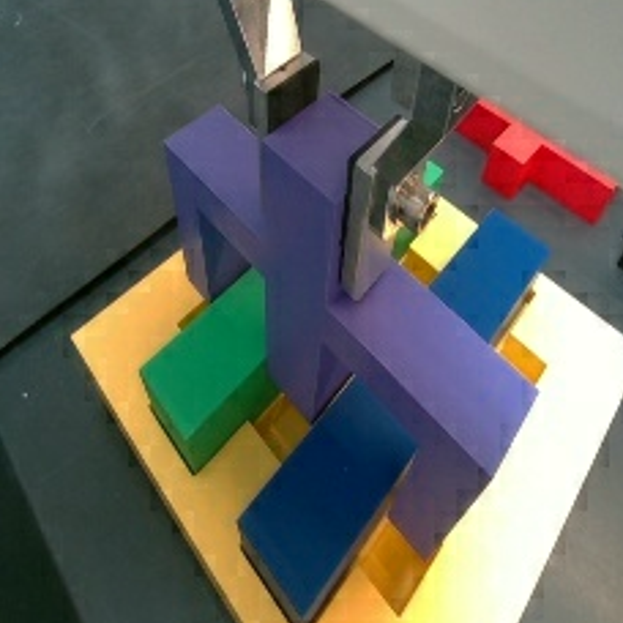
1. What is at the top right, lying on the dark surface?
It is a red block with a short part sticking out from its middle.
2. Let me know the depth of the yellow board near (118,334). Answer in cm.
23.7
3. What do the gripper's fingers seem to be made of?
They seem to be made mostly of metal.
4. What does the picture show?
A gripper holds a purple block over a yellow base fitted with blue and green blocks, with a red block lying nearby on a dark surface.
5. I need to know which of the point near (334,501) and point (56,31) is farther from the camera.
point (56,31)
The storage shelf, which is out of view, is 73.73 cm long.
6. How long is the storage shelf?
73.73 cm
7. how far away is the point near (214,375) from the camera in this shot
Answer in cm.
19.2
